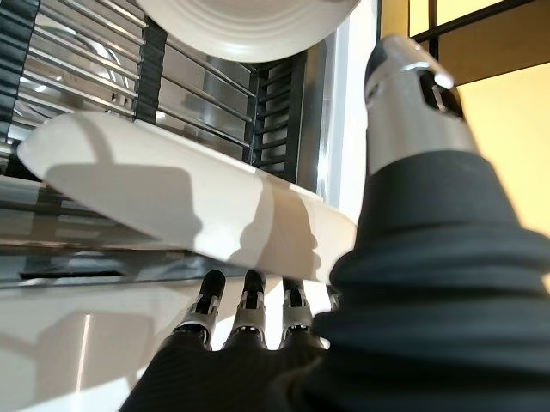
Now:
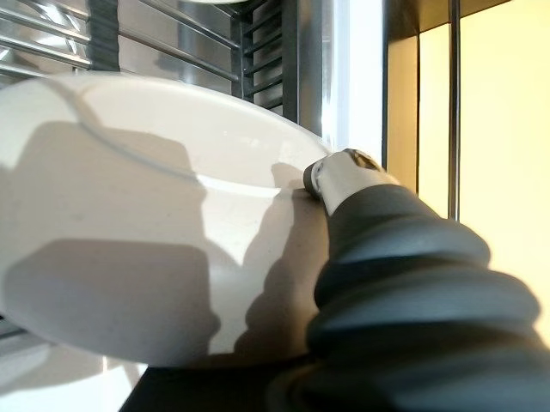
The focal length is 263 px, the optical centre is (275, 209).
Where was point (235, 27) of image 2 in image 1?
[253, 80]
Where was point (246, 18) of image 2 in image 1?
[263, 75]
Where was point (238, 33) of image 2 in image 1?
[255, 86]
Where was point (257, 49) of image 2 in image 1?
[269, 99]
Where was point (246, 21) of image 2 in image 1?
[262, 77]
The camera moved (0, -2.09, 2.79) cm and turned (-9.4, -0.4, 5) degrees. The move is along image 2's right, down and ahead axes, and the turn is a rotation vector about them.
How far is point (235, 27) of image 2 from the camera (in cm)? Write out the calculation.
Same point in image 1: (253, 80)
Lens distortion: small
Without the rotation = (253, 80) rotated by (9.4, 0.4, -5) degrees = (238, 24)
Shift in x = 238 − 235 = 3 px, too small to triangulate
Depth ≈ 25.5 cm
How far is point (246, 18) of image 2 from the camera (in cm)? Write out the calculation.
Same point in image 1: (263, 75)
Lens distortion: small
Without the rotation = (263, 75) rotated by (9.4, 0.4, -5) degrees = (249, 17)
Shift in x = 249 − 246 = 3 px, too small to triangulate
Depth ≈ 25.3 cm
